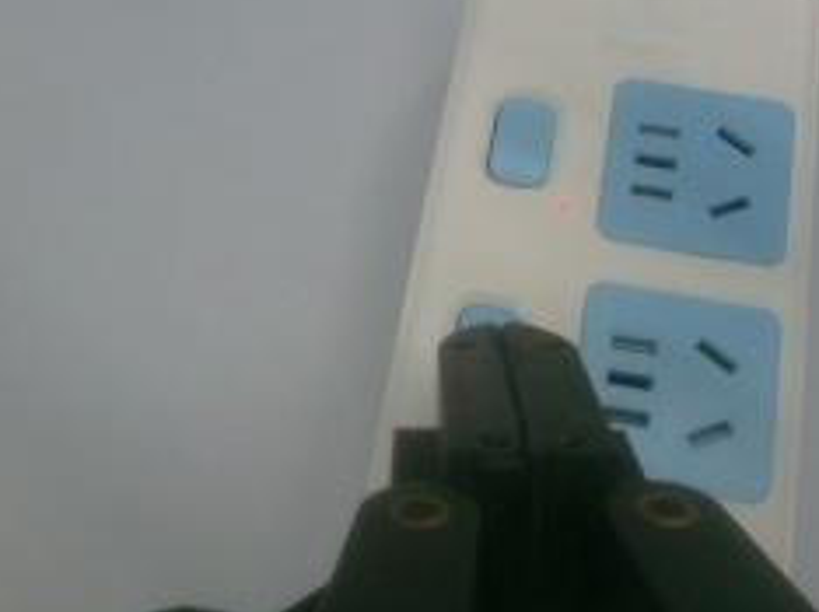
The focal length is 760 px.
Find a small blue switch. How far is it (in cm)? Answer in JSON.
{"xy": [523, 134], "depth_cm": 14.7}
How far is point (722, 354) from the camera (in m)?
0.134
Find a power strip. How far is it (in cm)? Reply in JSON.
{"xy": [617, 229], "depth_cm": 14.1}
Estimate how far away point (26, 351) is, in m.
0.165
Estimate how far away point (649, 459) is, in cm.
12.9
